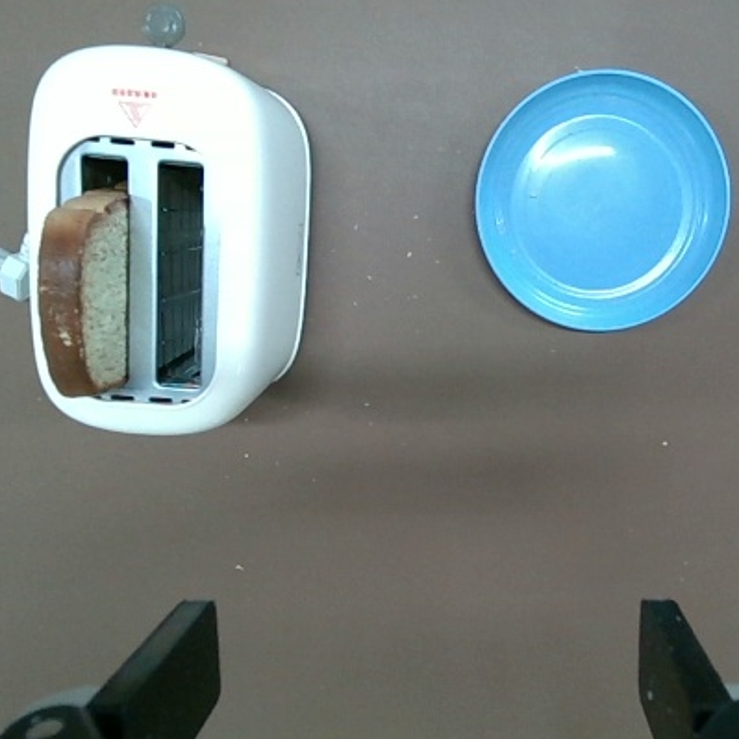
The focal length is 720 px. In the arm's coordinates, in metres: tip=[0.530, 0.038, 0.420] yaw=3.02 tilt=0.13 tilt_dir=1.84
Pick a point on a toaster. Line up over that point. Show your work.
Toaster: pixel (204, 147)
Where the gripper would land: (437, 310)
Error right in the image ~ -0.124 m
Error up in the image ~ 0.123 m
Image right, in the arm's axes = (cos(yaw), sin(yaw)) = (cos(3.02), sin(3.02)) = (-0.993, 0.121)
Image up, in the arm's axes = (-sin(yaw), cos(yaw)) = (-0.121, -0.993)
Move = error right * image right + error up * image up = -0.124 * (-0.993, 0.121) + 0.123 * (-0.121, -0.993) = (0.108, -0.137) m
Target = tip + move = (0.530, 0.038) + (0.108, -0.137) = (0.638, -0.099) m
Length of the move = sqrt(0.108**2 + (-0.137)**2) = 0.174 m
Lined up already (within 0.02 m)? 0.174 >= 0.02, so no
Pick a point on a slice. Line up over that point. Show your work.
Slice: pixel (86, 234)
Where the gripper would land: (437, 310)
Error right in the image ~ -0.168 m
Error up in the image ~ 0.079 m
Image right, in the arm's axes = (cos(yaw), sin(yaw)) = (cos(3.02), sin(3.02)) = (-0.993, 0.121)
Image up, in the arm's axes = (-sin(yaw), cos(yaw)) = (-0.121, -0.993)
Move = error right * image right + error up * image up = -0.168 * (-0.993, 0.121) + 0.079 * (-0.121, -0.993) = (0.157, -0.099) m
Target = tip + move = (0.530, 0.038) + (0.157, -0.099) = (0.687, -0.061) m
Length of the move = sqrt(0.157**2 + (-0.099)**2) = 0.186 m
Lined up already (within 0.02 m)? 0.186 >= 0.02, so no
